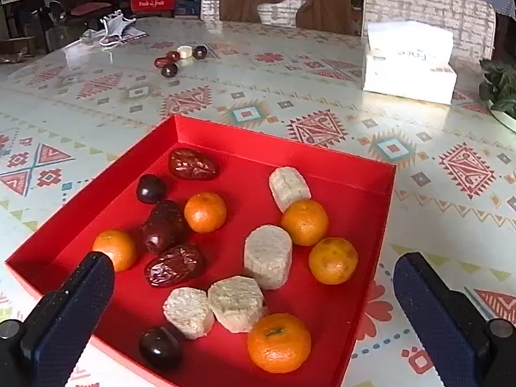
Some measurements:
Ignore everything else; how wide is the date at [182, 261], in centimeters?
~2.4 cm.

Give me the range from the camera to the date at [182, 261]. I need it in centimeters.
~22.1 cm.

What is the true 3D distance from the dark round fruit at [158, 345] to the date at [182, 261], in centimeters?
~6.4 cm.

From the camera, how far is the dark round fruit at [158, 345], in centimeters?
~16.9 cm.

